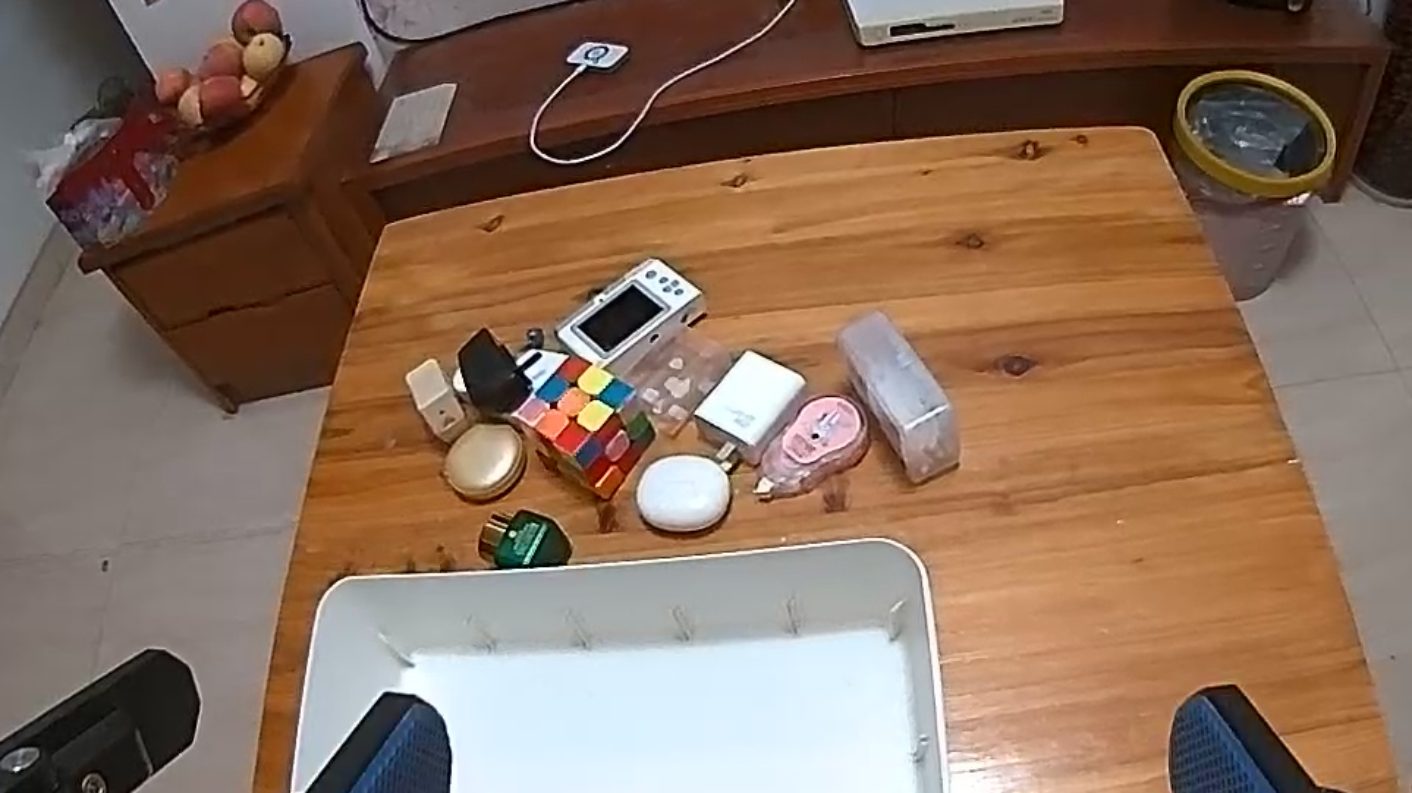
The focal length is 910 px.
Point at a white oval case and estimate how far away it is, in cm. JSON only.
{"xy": [686, 496], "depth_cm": 49.6}
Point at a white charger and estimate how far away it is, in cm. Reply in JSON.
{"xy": [749, 400], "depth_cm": 51.6}
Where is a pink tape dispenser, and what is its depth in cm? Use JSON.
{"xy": [818, 437], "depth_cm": 50.9}
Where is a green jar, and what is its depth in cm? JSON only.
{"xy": [525, 540], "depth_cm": 47.0}
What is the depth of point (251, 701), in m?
1.15
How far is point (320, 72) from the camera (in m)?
1.23
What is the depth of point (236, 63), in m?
1.12
